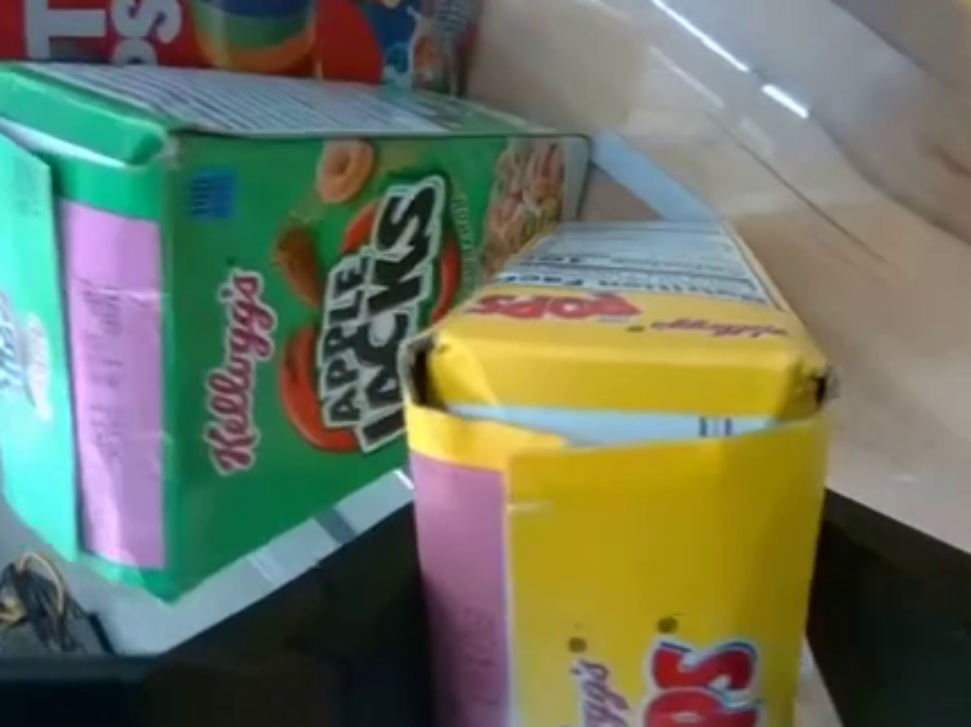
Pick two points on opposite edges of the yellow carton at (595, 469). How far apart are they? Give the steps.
Real size ≈ 3.9 cm
Endpoints: (413, 469), (825, 469)
Size in pixels = 825 - 413 = 412 px
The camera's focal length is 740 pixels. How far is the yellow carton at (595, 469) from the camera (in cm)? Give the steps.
Depth = focal length · real size / size in pixels = 740 · 3.9 / 412 = 7.0 cm
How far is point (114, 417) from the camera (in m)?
0.095
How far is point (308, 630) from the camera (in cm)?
6.2
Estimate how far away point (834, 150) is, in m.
0.163
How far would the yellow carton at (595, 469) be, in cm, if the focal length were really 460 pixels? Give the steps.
Depth = focal length · real size / size in pixels = 460 · 3.9 / 412 = 4.4 cm
